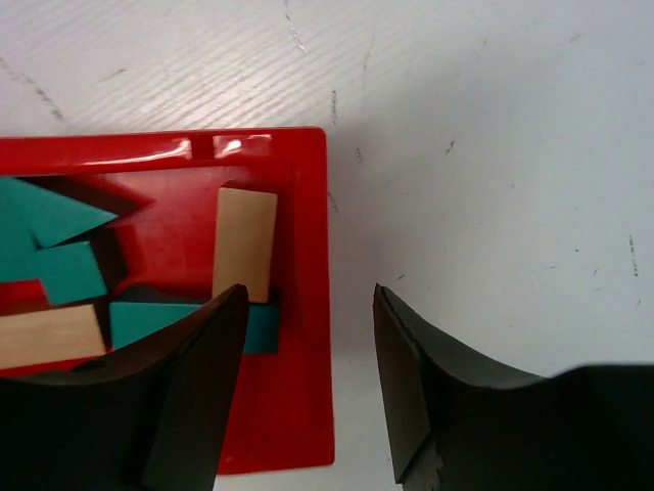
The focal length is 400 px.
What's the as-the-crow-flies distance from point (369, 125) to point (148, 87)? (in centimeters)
That's roughly 10.2 centimeters.
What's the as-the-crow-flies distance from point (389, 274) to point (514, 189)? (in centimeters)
That's roughly 7.8 centimeters.
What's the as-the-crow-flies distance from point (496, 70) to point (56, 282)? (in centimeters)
That's roughly 22.1 centimeters.
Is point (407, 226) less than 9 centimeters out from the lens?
No
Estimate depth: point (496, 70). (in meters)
Estimated at 0.190 meters.
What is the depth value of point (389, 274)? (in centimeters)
Roughly 21.3 centimeters.
